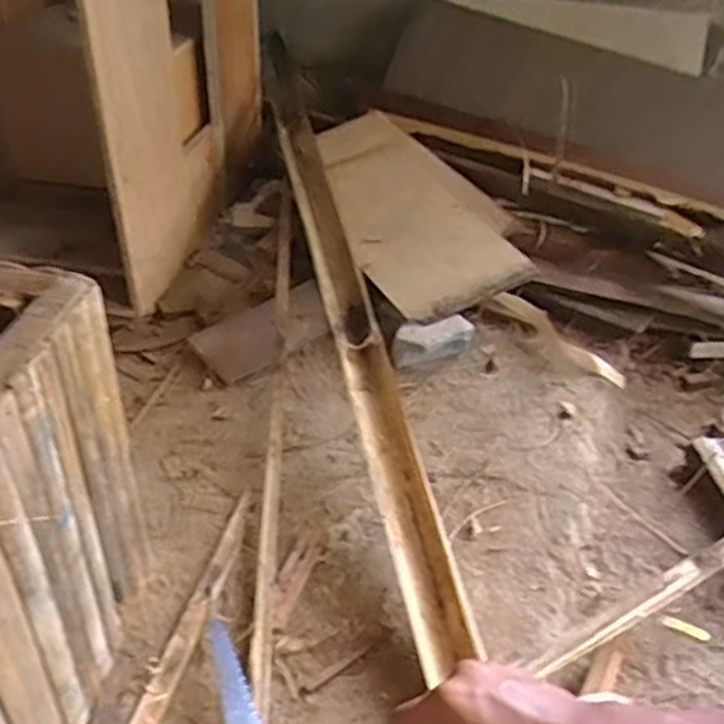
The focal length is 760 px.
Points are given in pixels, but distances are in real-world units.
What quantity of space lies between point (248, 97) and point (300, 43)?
32.8cm

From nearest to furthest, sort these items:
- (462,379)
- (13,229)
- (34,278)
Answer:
(34,278) < (462,379) < (13,229)

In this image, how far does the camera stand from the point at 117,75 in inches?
45.48

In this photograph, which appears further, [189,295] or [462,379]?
[189,295]

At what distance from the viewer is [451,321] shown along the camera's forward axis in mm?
1254

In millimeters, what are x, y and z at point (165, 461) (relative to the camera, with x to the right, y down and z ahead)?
(-281, 143, 1091)

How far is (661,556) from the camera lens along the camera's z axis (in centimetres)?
102.0

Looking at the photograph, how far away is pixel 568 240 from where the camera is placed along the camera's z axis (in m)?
1.461

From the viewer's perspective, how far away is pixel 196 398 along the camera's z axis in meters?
1.192

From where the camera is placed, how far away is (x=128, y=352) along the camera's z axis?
1.247 m

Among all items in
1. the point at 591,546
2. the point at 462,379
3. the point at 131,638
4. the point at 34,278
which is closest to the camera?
the point at 34,278

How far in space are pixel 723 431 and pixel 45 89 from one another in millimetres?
1326

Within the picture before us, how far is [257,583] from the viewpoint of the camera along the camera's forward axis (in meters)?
0.901

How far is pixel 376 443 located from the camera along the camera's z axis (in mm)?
1006

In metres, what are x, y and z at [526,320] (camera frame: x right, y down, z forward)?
(0.282, -0.071, 1.307)

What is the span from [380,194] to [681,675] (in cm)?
99.6

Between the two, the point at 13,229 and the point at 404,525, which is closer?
the point at 404,525

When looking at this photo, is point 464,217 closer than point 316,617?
No

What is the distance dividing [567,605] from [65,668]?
57.2 cm

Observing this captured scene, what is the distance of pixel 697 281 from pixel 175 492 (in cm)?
98.4

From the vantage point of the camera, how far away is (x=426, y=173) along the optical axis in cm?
150.8

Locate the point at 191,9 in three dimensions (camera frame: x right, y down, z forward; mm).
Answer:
(-331, -684, 1479)

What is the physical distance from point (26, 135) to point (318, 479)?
0.969 meters
